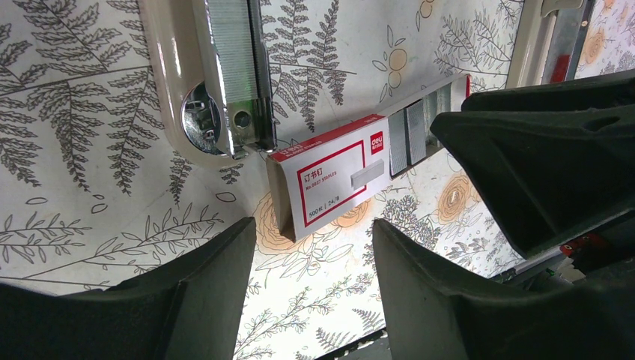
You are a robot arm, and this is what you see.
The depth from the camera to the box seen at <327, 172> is 6 inches.
